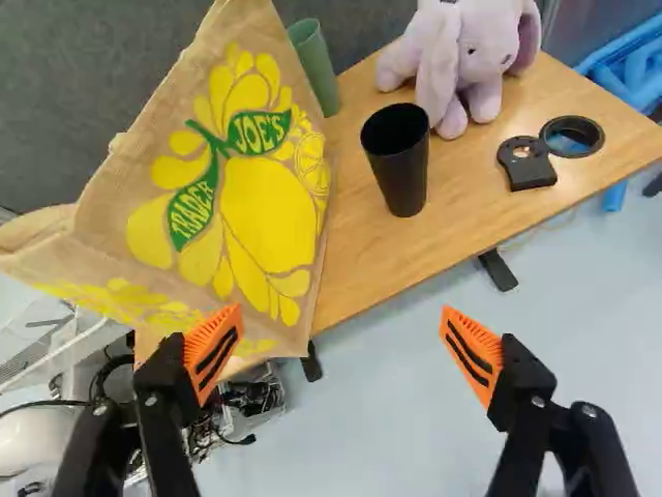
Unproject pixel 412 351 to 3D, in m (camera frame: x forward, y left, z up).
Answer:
(0.962, -0.279, -0.357)

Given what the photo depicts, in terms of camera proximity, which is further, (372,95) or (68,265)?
(372,95)

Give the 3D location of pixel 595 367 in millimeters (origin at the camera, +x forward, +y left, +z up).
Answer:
(783, -828, -349)

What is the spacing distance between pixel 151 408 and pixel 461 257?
40.0 cm

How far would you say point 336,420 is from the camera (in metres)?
0.96

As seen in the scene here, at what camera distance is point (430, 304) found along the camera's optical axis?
39.40 inches

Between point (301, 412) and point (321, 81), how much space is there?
1128 millimetres

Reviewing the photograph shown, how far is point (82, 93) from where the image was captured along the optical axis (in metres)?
0.52

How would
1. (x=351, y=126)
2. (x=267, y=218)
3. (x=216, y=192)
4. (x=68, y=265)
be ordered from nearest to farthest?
(x=68, y=265) < (x=216, y=192) < (x=267, y=218) < (x=351, y=126)

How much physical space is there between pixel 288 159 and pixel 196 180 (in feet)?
0.55

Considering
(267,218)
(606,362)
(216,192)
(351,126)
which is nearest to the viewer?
(216,192)

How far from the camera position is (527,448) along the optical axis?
8.7 cm

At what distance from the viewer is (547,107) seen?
17.09 inches

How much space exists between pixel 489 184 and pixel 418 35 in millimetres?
307

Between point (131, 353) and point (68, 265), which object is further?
point (131, 353)

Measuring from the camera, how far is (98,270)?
7.38 inches

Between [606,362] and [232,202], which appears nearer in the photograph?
[232,202]

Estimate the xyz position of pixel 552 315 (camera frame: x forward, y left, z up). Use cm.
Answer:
(86.8, -75.3, -19.7)

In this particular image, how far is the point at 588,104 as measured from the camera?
0.41 meters

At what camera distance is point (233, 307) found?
0.17 metres

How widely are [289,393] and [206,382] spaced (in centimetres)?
106.3

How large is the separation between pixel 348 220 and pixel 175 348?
393 mm

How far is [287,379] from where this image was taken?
3.542 feet
